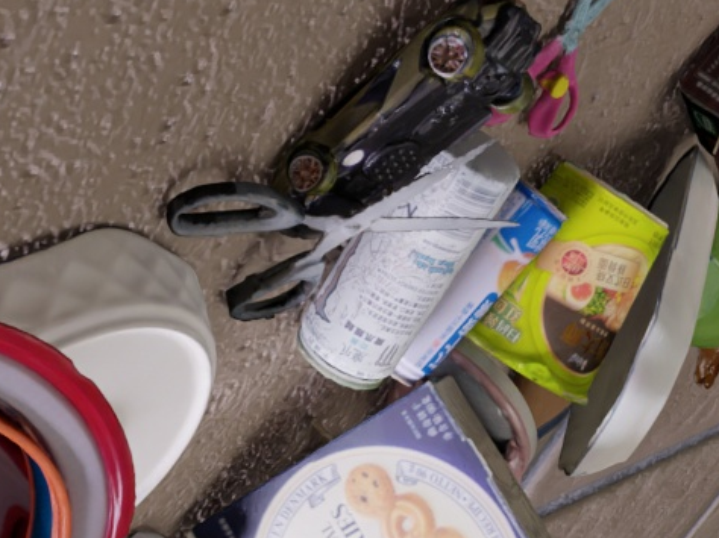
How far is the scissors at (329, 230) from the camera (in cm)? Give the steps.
Edge pixels: (164, 208), (487, 153)
Physical span across the line of sight ≈ 15.3 cm
Span in pixels = √((487 - 164)² + (208 - 153)²) = 328 px
Focal length ≈ 1390 px
Depth = focal length × physical span / span in pixels = 1390 × 15.3 / 328 = 64.8 cm
